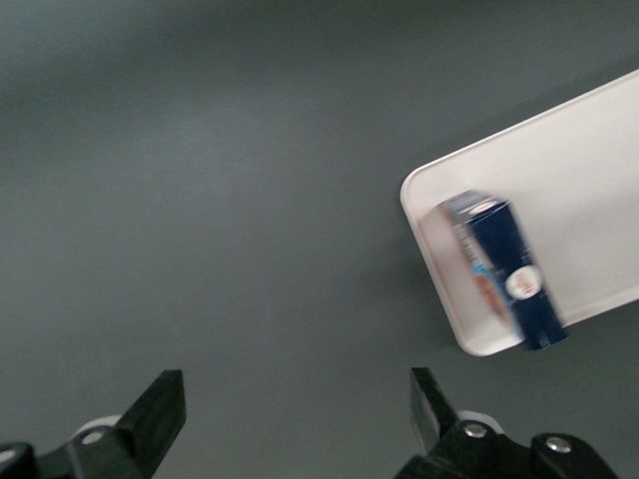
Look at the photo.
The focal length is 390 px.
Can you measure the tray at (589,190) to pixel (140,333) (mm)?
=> 576
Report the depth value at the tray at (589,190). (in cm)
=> 44.4
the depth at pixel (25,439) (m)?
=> 0.526
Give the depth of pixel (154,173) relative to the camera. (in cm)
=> 45.8
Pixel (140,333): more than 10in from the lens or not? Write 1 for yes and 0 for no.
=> 1
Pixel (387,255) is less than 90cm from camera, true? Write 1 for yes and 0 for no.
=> 1
